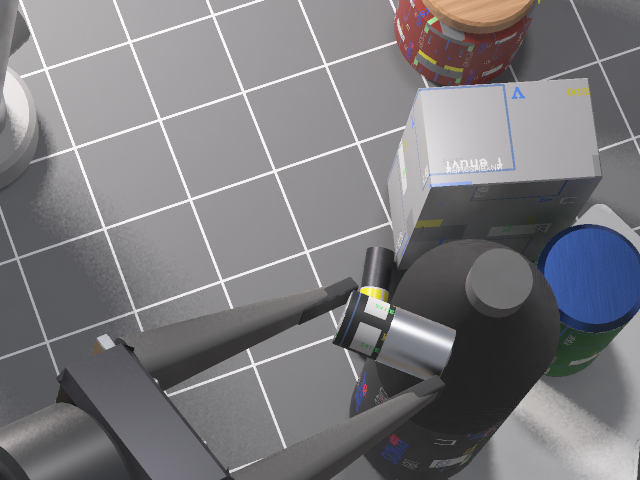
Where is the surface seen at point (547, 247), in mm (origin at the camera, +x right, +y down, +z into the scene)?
(133, 4, 1107)

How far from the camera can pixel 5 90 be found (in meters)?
1.203

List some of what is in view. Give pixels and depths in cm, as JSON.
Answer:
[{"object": "battery", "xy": [394, 336], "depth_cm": 83.5}, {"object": "box", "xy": [493, 165], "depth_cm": 107.2}]

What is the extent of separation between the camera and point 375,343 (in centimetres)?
83.6

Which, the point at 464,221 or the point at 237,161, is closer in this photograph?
the point at 464,221

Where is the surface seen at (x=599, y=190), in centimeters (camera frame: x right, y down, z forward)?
(18.5, -3.3, 125.1)

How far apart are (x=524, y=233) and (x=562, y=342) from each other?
0.079m

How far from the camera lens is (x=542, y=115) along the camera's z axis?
1084mm

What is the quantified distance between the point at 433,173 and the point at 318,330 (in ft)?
0.595

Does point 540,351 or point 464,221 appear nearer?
point 540,351

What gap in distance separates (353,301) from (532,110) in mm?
287

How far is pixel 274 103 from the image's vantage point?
125.2cm

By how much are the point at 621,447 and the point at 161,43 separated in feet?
1.313

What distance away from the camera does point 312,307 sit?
0.840 metres

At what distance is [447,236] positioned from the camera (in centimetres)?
115.9

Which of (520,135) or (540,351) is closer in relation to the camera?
(540,351)

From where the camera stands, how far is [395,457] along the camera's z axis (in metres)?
1.128

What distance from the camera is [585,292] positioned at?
43.24 inches
